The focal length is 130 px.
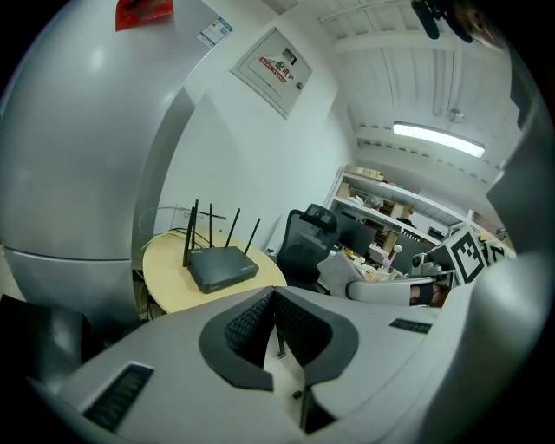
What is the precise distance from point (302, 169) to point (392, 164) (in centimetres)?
240.2

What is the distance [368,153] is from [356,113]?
97.5 centimetres

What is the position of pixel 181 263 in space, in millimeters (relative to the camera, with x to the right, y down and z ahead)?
(-334, 153, 391)

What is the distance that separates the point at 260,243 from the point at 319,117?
129.7 centimetres

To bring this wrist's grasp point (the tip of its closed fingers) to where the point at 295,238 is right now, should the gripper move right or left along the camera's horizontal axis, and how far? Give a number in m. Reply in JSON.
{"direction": "right", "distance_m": 0.159}

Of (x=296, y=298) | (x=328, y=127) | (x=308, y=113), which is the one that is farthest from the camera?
(x=328, y=127)

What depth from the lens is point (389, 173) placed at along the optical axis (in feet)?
7.460

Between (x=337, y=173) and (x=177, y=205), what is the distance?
7.496 feet

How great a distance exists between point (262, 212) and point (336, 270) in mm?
897

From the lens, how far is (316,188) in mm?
1777

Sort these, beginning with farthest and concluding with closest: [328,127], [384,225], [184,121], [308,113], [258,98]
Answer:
[384,225] → [328,127] → [308,113] → [258,98] → [184,121]

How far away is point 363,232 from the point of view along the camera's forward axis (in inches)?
58.67

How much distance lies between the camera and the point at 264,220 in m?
1.087

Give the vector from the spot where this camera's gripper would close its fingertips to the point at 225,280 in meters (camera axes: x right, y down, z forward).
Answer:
(-0.168, 0.140, 0.270)

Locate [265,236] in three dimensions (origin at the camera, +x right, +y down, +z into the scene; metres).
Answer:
(-0.096, 0.147, 1.165)

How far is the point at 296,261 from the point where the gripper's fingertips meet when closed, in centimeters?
108.5

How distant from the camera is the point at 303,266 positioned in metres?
1.144

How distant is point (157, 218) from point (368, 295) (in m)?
0.861

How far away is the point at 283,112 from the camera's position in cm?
76.8

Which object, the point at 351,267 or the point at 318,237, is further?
the point at 318,237

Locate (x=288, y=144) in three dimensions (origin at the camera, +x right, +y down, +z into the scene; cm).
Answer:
(9.1, -58.3, 92.4)

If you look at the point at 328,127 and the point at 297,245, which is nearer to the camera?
the point at 297,245

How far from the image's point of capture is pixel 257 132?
2.399ft

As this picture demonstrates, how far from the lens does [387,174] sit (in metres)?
2.350

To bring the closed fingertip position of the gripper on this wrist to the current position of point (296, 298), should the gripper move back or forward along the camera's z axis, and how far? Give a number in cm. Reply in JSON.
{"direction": "back", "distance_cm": 3.1}

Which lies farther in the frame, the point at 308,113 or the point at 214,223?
the point at 308,113

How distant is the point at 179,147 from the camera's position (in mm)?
506
